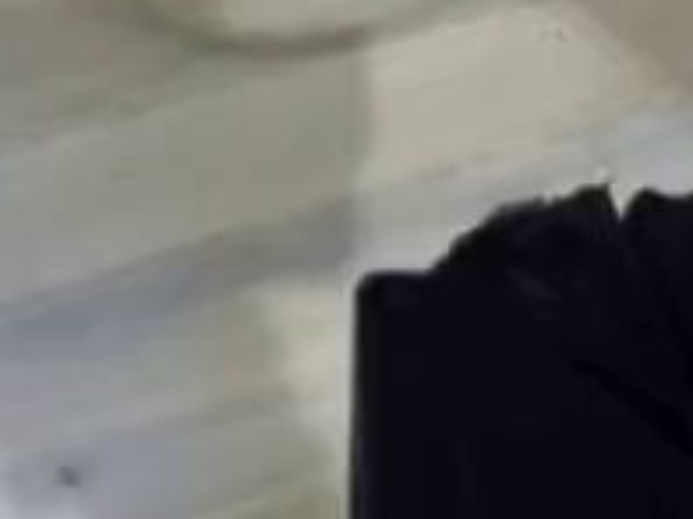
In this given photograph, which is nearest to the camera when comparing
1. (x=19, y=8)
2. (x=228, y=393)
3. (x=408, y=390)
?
(x=408, y=390)

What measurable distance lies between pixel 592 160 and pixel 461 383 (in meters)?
0.32

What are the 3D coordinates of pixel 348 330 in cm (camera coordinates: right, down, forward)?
(0.1, 2.3, 44.2)

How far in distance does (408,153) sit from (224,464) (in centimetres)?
12.2

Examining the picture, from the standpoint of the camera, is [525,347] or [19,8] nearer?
[525,347]

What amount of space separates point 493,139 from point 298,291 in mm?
85

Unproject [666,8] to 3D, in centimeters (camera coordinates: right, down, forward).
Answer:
(11.3, -8.9, 45.1)

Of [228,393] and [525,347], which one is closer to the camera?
[525,347]

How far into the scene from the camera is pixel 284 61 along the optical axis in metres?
0.41

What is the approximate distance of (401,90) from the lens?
0.43 m

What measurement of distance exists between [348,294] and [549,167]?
8.4 centimetres

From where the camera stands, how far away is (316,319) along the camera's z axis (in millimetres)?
439

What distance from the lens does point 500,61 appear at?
43.6 centimetres

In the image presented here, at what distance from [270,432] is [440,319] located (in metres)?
0.29

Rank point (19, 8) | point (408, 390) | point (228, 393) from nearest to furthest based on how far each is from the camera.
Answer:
point (408, 390) < point (19, 8) < point (228, 393)

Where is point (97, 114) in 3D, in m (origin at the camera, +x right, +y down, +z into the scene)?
(-0.078, -0.045, 0.399)

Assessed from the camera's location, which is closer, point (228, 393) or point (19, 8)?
point (19, 8)

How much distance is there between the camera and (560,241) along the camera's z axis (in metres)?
0.18

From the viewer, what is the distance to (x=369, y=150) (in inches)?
16.90

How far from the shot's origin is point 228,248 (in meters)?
0.42

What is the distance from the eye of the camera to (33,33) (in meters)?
0.39

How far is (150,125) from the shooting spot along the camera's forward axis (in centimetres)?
40.4

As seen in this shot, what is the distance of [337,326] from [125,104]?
0.346 ft
